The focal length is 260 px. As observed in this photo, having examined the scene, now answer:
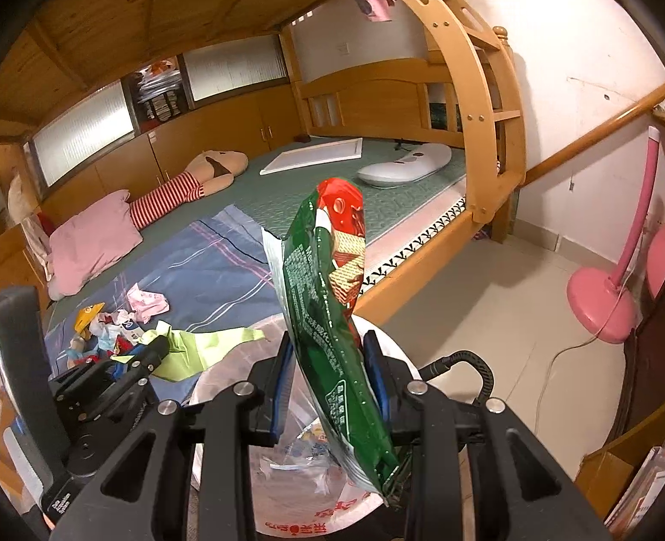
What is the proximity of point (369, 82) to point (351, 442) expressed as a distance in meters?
1.48

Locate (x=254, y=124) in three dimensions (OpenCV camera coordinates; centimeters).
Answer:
(-52.9, -98.8, 153.9)

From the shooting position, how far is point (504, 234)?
3.314ft

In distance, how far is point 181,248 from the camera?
73.5 cm

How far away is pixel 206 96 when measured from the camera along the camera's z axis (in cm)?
128.1

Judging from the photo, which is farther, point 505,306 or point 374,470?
point 505,306

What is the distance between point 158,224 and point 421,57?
56.49 inches

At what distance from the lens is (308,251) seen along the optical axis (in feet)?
0.33

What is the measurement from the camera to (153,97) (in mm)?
1150

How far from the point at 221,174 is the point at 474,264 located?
125.1 centimetres

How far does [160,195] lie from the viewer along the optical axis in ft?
3.53

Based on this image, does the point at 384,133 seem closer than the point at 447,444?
No

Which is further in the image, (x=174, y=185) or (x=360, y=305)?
(x=174, y=185)

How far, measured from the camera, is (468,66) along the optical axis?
0.41 m

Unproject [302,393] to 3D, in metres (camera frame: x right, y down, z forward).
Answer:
(-0.046, 0.191, 0.378)

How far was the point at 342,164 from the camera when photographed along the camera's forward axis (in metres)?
1.05

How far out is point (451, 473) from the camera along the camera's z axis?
1.62 inches

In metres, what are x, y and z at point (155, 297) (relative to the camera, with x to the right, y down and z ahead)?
(-0.387, 0.059, 0.480)

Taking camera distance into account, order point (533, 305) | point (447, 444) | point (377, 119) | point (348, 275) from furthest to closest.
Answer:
point (377, 119)
point (533, 305)
point (348, 275)
point (447, 444)

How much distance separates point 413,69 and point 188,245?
1.16 meters

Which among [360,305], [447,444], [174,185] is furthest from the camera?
[174,185]

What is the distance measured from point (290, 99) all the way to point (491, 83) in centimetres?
141.3

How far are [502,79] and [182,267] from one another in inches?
47.26
